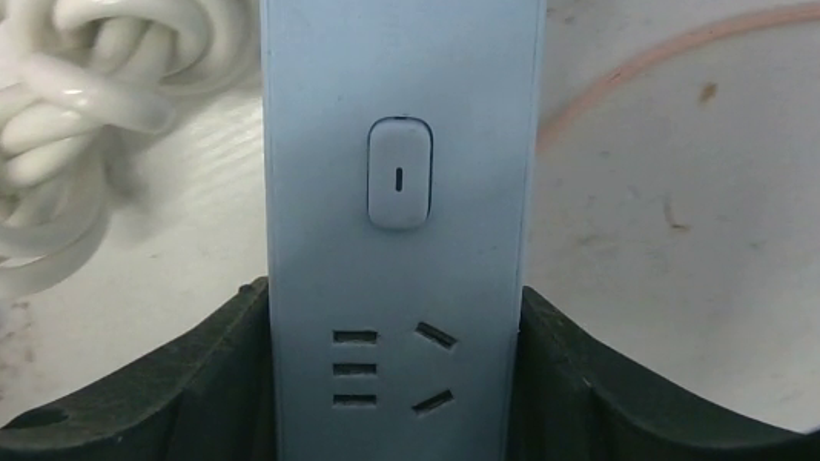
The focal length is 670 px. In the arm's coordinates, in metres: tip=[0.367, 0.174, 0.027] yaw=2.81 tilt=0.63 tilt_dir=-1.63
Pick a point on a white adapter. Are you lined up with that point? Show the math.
White adapter: at (404, 3)
Where the gripper would land if lowered vertically: (393, 295)
Error right in the picture ~ 0.011 m
Error up in the picture ~ 0.061 m
Picture right, in the arm's axes = (cos(yaw), sin(yaw)) = (cos(2.81), sin(2.81)) = (-0.946, 0.326)
Picture up, in the arm's axes = (-sin(yaw), cos(yaw)) = (-0.326, -0.946)
Move = error right * picture right + error up * picture up = 0.011 * (-0.946, 0.326) + 0.061 * (-0.326, -0.946) = (-0.030, -0.054) m
New position = tip + move = (0.367, 0.174) + (-0.030, -0.054) = (0.337, 0.120) m
Distance to move = sqrt((-0.030)**2 + (-0.054)**2) = 0.062 m
Lined up (within 0.02 m)? 0.062 >= 0.02, so no
